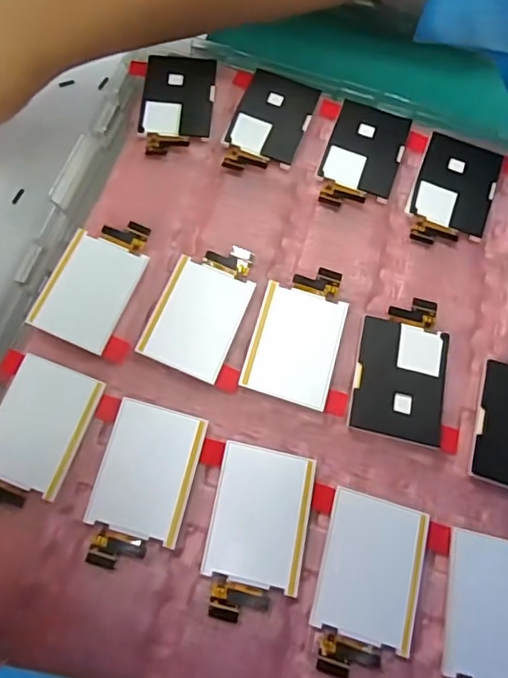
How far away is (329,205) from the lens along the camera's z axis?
0.247 metres

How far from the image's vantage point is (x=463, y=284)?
0.795ft

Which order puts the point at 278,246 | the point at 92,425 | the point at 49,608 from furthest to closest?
the point at 278,246, the point at 92,425, the point at 49,608

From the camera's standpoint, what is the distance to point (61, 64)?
0.247 m

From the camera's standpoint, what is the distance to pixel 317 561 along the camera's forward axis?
8.32 inches

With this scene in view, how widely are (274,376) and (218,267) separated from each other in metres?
0.052

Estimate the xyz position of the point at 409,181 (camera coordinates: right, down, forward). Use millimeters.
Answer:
(73, -75, 257)

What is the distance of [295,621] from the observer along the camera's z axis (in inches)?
8.20

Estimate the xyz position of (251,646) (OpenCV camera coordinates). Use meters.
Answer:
(-0.002, 0.105, 0.203)

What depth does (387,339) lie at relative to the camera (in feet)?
0.754

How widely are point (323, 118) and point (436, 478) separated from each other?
0.554 ft

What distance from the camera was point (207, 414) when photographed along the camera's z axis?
0.224 metres

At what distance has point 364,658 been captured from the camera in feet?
0.666

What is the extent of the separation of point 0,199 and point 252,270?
177 mm

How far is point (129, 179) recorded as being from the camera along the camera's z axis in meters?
0.242

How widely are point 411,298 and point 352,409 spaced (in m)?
0.056

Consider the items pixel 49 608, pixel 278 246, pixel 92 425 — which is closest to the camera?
pixel 49 608

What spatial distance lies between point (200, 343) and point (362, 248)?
3.30 inches

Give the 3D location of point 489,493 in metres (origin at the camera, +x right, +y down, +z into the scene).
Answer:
(0.089, 0.057, 0.224)

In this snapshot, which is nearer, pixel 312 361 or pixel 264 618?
pixel 264 618

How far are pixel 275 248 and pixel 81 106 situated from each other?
163 mm

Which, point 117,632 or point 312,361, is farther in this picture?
point 312,361

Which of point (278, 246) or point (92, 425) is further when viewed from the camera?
point (278, 246)
